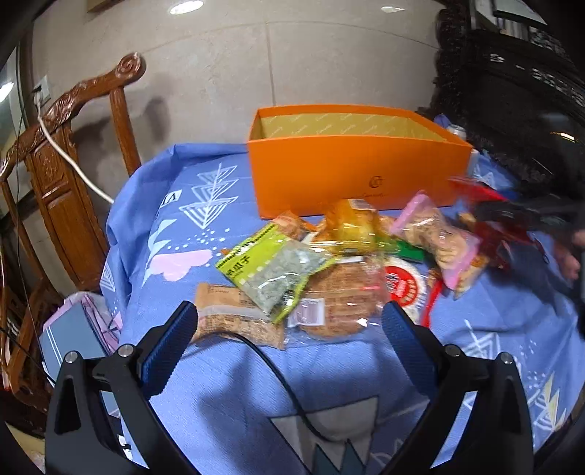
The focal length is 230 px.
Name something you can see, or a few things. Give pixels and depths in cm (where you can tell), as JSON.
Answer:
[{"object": "yellow bun", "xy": [350, 223], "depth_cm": 21.2}, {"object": "green seed packet", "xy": [270, 270], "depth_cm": 19.4}, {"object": "brown bar", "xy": [227, 314], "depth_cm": 18.1}, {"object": "pink-edged bag", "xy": [438, 240], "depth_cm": 19.6}, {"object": "open orange box", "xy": [350, 171], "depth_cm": 26.4}, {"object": "carved wooden chair", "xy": [65, 182]}]

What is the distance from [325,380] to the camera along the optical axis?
159 mm

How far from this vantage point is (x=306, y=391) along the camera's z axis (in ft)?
0.504

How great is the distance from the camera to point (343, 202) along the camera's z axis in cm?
23.9

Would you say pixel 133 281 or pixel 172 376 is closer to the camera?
pixel 172 376

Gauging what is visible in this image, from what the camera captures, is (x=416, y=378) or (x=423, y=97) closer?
(x=416, y=378)

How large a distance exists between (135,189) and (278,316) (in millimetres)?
360

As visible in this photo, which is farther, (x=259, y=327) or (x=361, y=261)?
(x=361, y=261)

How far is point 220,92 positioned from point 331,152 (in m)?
0.371

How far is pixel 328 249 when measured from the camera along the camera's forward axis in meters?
0.202

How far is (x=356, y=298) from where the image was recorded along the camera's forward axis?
0.177 metres

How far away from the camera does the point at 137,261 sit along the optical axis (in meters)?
0.369

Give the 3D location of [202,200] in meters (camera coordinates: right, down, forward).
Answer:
(-0.151, -0.070, 0.367)

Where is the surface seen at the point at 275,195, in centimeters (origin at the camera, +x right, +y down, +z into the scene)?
(-1.8, -5.8, 28.5)

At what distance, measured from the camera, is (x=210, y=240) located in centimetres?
29.3

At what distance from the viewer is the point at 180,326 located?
86 millimetres

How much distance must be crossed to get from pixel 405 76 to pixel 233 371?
29.84 inches

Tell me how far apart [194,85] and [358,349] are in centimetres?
58.2
